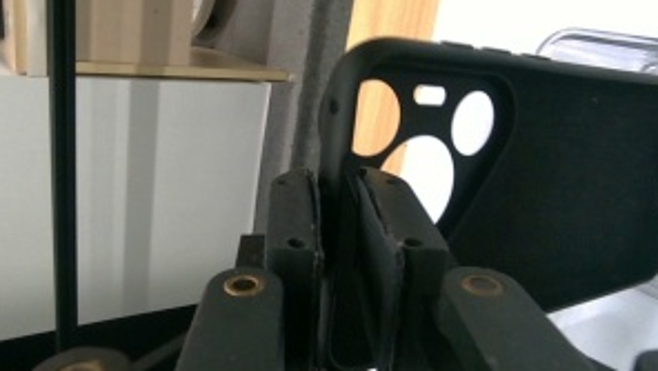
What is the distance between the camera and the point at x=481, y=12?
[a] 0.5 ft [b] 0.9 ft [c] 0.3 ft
[b]

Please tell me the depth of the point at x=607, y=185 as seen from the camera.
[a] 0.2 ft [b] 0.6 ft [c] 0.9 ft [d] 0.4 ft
[b]

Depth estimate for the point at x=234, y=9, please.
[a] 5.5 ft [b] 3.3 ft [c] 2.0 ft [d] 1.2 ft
[a]

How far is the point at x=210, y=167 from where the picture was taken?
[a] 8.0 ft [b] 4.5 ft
[b]

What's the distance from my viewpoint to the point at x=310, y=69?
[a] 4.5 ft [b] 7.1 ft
[a]

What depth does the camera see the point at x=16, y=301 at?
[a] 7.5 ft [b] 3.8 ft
[b]

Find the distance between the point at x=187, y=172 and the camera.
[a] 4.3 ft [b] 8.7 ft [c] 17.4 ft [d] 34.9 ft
[a]

